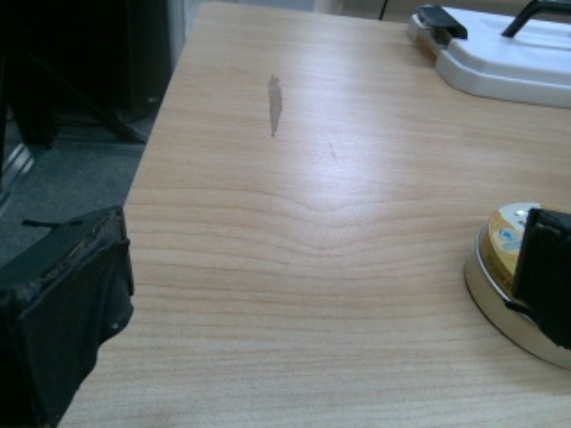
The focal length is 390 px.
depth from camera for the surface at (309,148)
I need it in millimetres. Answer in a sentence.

The range from the camera to the surface at (309,148) is 227 millimetres.

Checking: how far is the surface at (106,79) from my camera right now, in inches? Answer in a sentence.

Measured from the camera, the surface at (106,79) is 48.9 inches away.

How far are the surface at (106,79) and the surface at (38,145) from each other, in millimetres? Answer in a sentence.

The distance separating the surface at (106,79) and the surface at (38,145) is roughly 297 millimetres.

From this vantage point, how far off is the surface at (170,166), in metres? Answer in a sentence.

The surface at (170,166) sits 0.196 metres from the camera.

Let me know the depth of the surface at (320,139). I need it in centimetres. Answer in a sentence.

Along the camera's viewing axis, the surface at (320,139) is 23.6 centimetres out.

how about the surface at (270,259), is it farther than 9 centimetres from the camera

yes

